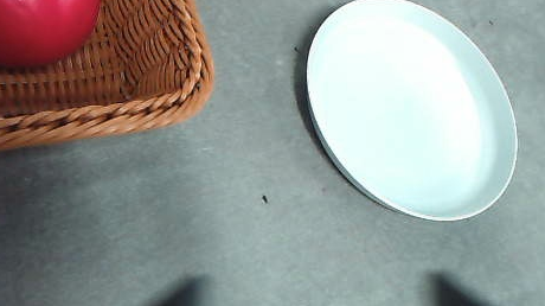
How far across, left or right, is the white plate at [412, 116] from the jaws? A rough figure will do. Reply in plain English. Measured sideways from the fingers, the position of the white plate at [412, 116] is 7 cm to the right.
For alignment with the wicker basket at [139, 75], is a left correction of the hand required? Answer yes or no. yes
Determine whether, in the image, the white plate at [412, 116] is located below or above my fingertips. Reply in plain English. The white plate at [412, 116] appears above the fingertips in the image.
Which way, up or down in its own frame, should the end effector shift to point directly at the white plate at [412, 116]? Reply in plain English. To aim directly at the white plate at [412, 116], the end effector must shift, in its own frame, down.
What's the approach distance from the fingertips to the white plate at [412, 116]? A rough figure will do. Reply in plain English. The approach depth from the fingertips to the white plate at [412, 116] is about 30 cm.
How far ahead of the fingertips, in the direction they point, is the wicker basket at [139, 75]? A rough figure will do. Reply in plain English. Measured along the approach axis, the fingertips are short of the wicker basket at [139, 75] by 21 cm.
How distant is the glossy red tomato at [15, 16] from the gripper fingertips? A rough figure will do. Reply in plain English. From the fingertips, the distance to the glossy red tomato at [15, 16] comes to 21 cm.
